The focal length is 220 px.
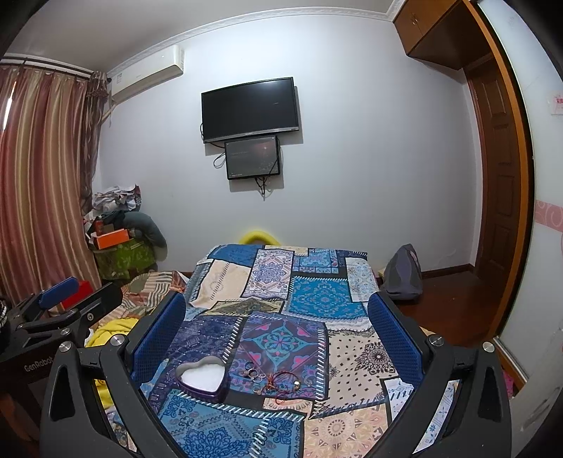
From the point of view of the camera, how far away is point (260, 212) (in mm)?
1660

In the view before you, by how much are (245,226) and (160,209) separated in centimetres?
80.5

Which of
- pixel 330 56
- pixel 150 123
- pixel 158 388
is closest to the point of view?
pixel 158 388

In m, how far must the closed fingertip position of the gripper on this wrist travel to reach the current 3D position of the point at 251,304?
0.541

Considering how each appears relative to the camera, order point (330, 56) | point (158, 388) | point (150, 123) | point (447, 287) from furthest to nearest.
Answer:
point (150, 123) > point (447, 287) > point (330, 56) > point (158, 388)

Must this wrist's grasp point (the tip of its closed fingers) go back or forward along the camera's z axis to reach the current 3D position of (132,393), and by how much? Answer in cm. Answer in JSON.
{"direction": "back", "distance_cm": 8.7}

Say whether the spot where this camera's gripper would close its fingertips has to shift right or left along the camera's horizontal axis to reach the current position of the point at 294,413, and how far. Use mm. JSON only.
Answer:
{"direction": "right", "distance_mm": 32}

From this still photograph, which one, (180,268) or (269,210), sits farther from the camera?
(180,268)

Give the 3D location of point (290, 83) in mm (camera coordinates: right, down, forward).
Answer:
(114, -1097, 1322)

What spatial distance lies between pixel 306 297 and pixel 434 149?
1.640 m

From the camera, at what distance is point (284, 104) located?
1370mm

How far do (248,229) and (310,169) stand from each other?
0.659 m

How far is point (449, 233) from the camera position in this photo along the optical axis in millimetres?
1497

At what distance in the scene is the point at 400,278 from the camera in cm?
136.2

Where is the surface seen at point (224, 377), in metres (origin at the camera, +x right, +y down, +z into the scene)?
(-0.092, 0.263, 0.326)

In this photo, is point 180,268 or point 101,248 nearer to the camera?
point 101,248

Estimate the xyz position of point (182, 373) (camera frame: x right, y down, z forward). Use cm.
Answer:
(-17.6, 26.8, 32.5)

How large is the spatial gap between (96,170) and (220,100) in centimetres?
155.8

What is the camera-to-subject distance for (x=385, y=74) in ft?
4.097

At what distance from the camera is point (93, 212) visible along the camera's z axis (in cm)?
152.1

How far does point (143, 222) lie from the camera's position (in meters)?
1.569

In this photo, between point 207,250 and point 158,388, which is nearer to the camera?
point 158,388

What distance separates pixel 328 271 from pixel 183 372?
0.669m

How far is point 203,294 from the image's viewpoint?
74.2cm

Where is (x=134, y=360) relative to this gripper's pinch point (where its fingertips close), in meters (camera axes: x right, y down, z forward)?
(-0.055, 0.013, -0.069)

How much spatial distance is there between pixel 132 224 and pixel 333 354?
5.649ft

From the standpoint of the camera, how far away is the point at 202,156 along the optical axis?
159.9 centimetres
